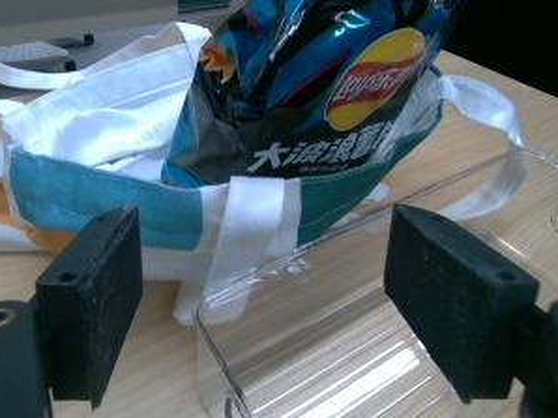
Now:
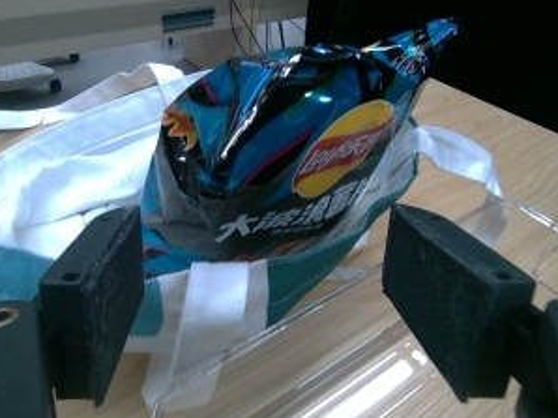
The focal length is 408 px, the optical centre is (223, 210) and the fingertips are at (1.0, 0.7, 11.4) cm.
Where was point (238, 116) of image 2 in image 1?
[281, 33]
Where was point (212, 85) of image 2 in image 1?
[253, 11]
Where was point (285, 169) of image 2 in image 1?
[319, 95]
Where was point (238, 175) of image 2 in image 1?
[276, 95]
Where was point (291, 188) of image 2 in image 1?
[323, 115]
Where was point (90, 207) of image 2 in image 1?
[120, 156]
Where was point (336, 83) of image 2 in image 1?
[372, 5]
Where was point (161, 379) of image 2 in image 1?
[193, 300]
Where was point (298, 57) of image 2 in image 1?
out of view
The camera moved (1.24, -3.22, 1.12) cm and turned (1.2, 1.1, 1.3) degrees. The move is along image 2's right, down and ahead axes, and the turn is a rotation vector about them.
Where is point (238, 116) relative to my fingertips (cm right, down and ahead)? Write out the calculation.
In image 1: (281, 33)
Lens distortion: small
Without the rotation = (281, 33) rotated by (-1.2, -1.1, -1.3) degrees = (269, 42)
Shift in y = 42 - 116 = -74 px
Pixels from centre = 42 - 210 = -168 px
Depth = (focal length * move down - pixels from centre * move ahead) / shift = (408 * (-3.22) - (-168) * 1.12) / (-74) = (-1313.76 - (-188.16)) / (-74) = -1125.6 / (-74) = 15.2 cm
Right of the camera = (x - centre x) * depth / focal length = (238 - 223) * 15.2 / 408 = 0.6 cm
Down from the camera = (y - centre y) * depth / focal length = (116 - 210) * 15.2 / 408 = -3.5 cm
From the fingertips = (right, down, depth) - fingertips = (0.6, -3.5, 15.2) - (1.0, 0.7, 11.4) = (-0.4, -4.2, 3.8) cm
Between the fingers? no
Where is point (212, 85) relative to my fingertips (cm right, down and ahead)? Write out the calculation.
In image 1: (253, 11)
Lens distortion: small
Without the rotation = (253, 11) rotated by (-1.2, -1.1, -1.3) degrees = (241, 21)
Shift in y = 21 - 85 = -64 px
Pixels from centre = 21 - 210 = -189 px
Depth = (focal length * move down - pixels from centre * move ahead) / shift = (408 * (-3.22) - (-189) * 1.12) / (-64) = (-1313.76 - (-211.68)) / (-64) = -1102.08 / (-64) = 17.2 cm
Right of the camera = (x - centre x) * depth / focal length = (212 - 223) * 17.2 / 408 = -0.5 cm
Down from the camera = (y - centre y) * depth / focal length = (85 - 210) * 17.2 / 408 = -5.3 cm
From the fingertips = (right, down, depth) - fingertips = (-0.5, -5.3, 17.2) - (1.0, 0.7, 11.4) = (-1.5, -6.0, 5.8) cm
Between the fingers? no
